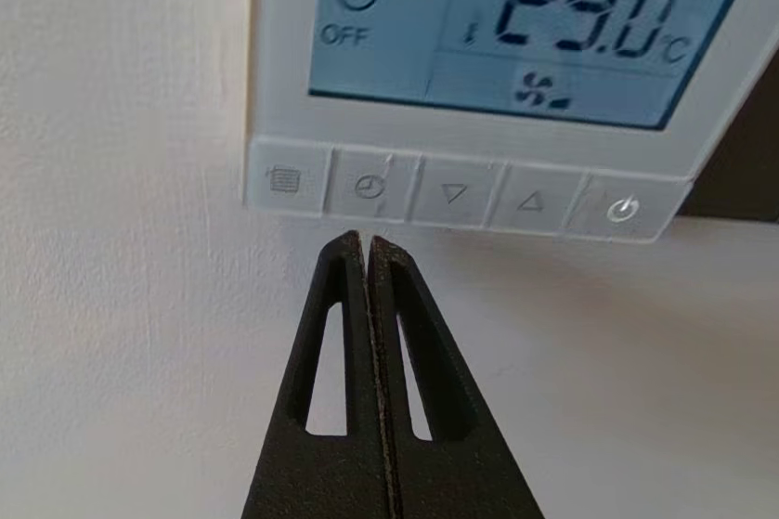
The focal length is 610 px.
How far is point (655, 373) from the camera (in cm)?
17.4
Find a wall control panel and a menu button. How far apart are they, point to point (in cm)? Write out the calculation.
Wall control panel: pixel (463, 71), depth ≈ 10.0 cm
Menu button: pixel (284, 180), depth ≈ 11.3 cm
Offset in the image plane ≈ 3.5 cm
Depth offset = 11.3 - 10.0 = 1.3 cm
Distance = sqrt(offset in the image plane^2 + depth offset^2) = sqrt(3.5^2 + 1.3^2) = 3.7 cm
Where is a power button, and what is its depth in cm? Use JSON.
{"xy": [623, 208], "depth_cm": 11.7}
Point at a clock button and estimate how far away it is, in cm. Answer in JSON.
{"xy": [370, 187], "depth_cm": 11.4}
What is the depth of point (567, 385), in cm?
17.6
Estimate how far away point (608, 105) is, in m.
0.104
